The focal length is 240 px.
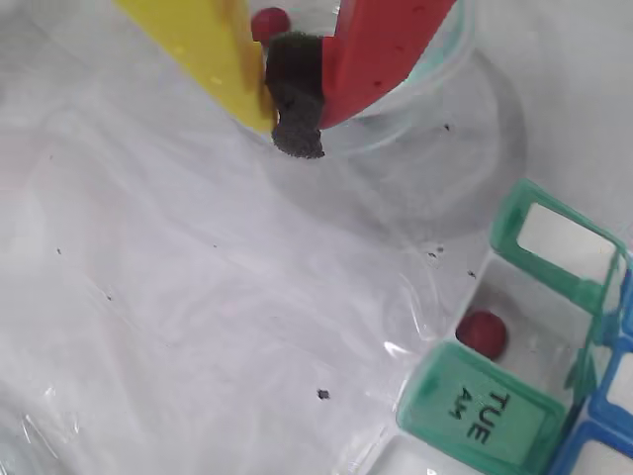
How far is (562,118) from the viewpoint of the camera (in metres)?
0.141

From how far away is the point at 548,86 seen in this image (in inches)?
5.47

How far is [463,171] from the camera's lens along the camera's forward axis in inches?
6.17

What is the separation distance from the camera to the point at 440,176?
0.158 meters

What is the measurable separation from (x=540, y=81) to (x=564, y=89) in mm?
14

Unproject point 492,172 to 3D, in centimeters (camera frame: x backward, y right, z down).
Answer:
(-15.5, 11.7, -4.1)

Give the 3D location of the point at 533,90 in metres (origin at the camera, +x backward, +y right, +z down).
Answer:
(-0.141, 0.132, -0.087)

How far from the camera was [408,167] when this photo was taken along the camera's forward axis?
16.0 centimetres

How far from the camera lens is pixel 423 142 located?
0.157 m

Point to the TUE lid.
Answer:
(482,416)

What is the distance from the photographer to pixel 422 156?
158 millimetres

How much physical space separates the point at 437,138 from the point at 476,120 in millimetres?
24

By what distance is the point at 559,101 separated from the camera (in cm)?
14.0
